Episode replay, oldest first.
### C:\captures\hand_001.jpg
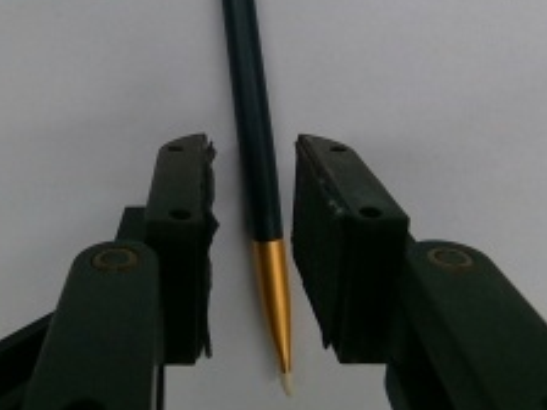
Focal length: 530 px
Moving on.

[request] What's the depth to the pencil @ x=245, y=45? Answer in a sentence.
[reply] Its depth is about 4.5 inches.
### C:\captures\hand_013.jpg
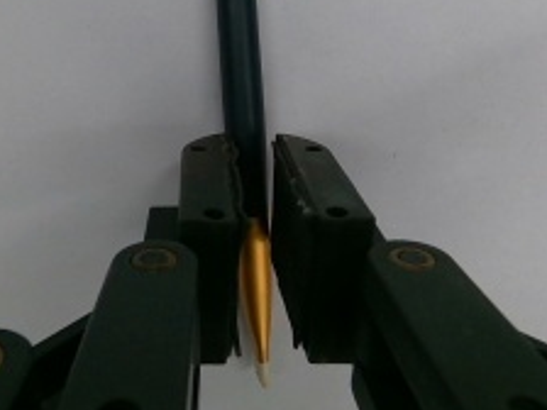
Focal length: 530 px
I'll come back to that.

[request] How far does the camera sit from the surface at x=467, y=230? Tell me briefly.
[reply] About 5.0 inches from the camera.
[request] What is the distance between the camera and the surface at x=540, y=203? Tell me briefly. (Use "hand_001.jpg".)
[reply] Looks like 5.5 inches.
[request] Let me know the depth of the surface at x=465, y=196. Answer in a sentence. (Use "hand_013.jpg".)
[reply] I'd estimate 4.9 inches.
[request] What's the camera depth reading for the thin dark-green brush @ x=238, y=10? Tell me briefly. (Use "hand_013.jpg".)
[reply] 3.9 inches from the camera.
